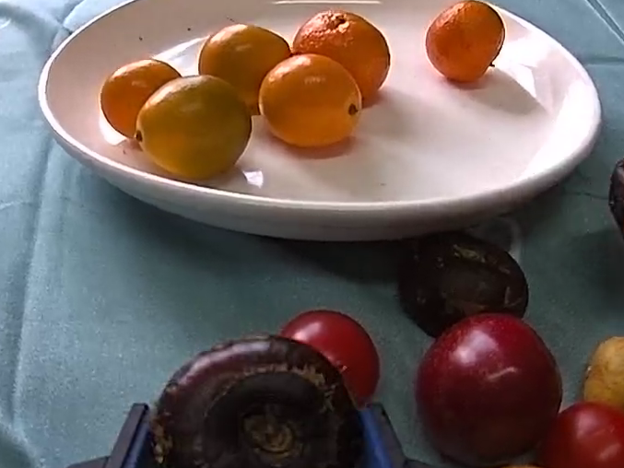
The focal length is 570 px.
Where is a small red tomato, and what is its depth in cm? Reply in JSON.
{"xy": [334, 333], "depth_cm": 14.4}
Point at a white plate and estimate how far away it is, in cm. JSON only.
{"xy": [436, 155], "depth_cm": 22.4}
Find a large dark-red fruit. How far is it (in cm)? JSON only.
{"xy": [487, 388], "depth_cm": 12.4}
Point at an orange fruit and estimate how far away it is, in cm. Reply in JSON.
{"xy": [348, 39], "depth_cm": 23.1}
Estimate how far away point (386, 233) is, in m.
0.167
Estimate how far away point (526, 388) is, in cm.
12.3
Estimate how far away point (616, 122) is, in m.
0.247
